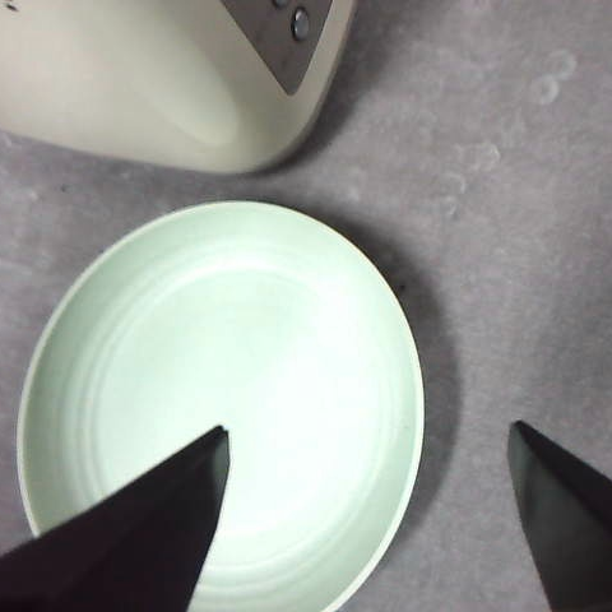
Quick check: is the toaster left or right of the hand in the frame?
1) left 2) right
1)
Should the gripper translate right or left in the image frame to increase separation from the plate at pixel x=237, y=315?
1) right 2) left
1)
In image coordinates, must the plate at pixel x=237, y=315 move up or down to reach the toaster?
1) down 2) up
2)
